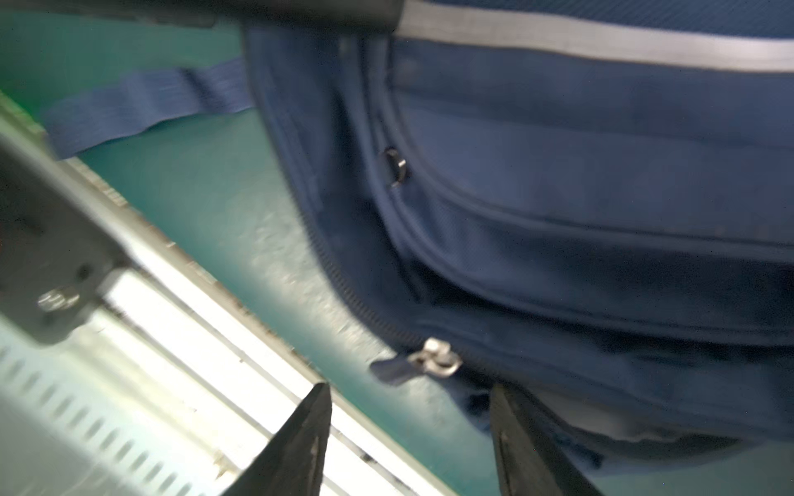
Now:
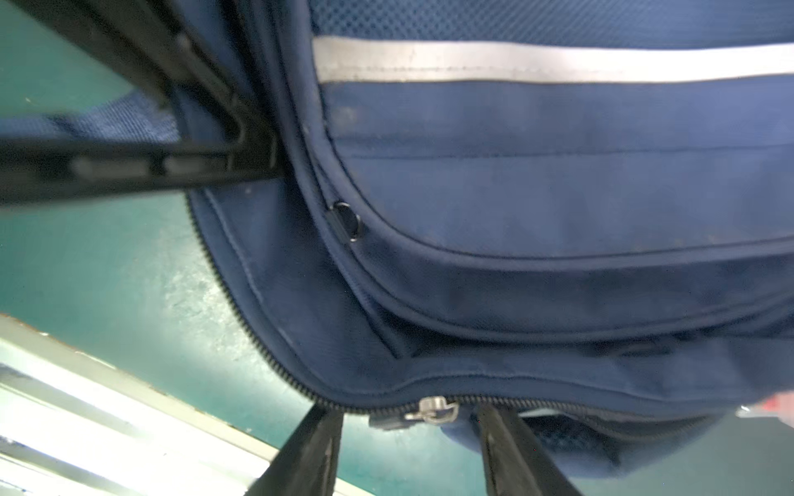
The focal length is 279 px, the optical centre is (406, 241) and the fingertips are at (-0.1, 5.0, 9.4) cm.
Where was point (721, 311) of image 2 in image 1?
[776, 333]
